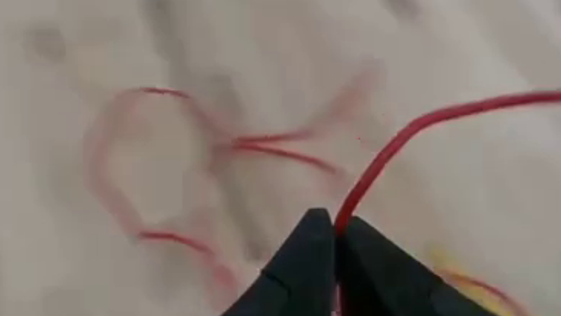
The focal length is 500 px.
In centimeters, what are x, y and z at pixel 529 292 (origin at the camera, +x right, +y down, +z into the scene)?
(11.0, 5.9, 21.7)

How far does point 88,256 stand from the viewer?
0.20m

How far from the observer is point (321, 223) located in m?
0.10

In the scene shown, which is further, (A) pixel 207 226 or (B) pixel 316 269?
(A) pixel 207 226

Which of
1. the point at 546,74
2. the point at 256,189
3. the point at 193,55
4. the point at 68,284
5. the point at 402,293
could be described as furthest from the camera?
the point at 546,74

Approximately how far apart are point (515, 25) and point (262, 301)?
27.8 centimetres

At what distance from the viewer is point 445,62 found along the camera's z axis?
0.877 feet

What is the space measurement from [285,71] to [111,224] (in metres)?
0.11

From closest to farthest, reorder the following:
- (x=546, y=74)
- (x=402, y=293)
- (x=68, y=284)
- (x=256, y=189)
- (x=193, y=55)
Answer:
(x=402, y=293) < (x=68, y=284) < (x=256, y=189) < (x=193, y=55) < (x=546, y=74)

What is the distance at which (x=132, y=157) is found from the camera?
0.22 metres

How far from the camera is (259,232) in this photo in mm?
213

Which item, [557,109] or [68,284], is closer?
[68,284]

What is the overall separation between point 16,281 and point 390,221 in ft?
0.51

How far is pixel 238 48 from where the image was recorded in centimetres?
25.3

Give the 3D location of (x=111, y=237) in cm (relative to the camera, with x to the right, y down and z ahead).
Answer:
(-6.9, 3.2, 20.4)

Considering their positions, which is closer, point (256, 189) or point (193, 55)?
point (256, 189)

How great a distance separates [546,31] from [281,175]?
18.9cm

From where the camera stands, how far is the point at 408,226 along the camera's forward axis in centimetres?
22.3

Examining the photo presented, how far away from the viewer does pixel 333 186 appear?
0.744 ft

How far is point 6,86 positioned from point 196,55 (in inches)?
3.45

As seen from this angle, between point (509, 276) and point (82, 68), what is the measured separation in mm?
219

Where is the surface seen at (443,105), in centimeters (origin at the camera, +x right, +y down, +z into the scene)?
(8.5, -2.7, 25.5)

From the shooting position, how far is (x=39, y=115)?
0.22 metres
